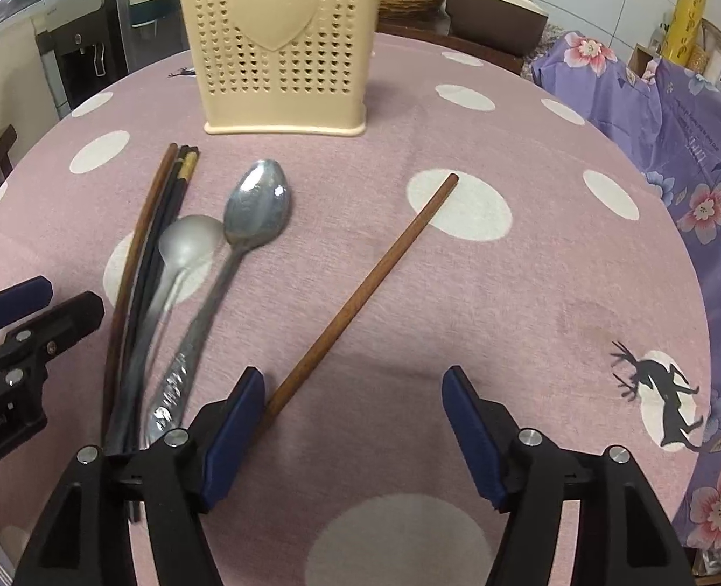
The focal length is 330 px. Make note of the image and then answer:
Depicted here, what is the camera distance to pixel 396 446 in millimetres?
119

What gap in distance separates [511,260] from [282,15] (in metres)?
0.210

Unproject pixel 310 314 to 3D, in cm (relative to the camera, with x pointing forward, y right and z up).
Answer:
(14.8, -2.2, -1.0)

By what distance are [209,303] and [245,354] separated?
0.031 meters

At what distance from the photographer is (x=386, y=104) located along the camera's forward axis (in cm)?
27.7

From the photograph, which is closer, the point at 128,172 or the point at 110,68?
the point at 128,172

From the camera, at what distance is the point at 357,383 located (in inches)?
5.21

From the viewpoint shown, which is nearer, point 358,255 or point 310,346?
point 310,346

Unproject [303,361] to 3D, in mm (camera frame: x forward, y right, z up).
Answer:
(134, -24, -28)

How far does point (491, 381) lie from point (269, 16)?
9.69 inches

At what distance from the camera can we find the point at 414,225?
183 mm

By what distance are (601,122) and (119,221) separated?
33.20 inches

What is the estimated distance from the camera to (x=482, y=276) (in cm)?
16.9

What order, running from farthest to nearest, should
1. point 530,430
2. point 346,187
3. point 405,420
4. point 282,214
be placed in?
1. point 346,187
2. point 282,214
3. point 405,420
4. point 530,430

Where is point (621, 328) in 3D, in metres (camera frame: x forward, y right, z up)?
(0.158, 0.163, -0.023)

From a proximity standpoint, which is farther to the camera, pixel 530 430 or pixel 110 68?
pixel 110 68

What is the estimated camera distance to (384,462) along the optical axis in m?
0.115

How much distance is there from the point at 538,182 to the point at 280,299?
0.218 metres

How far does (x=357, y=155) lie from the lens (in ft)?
0.726

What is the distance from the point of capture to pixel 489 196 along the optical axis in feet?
0.689

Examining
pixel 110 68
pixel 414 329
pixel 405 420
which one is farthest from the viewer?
pixel 110 68

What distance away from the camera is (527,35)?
0.479 meters

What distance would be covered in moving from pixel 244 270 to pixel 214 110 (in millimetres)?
155
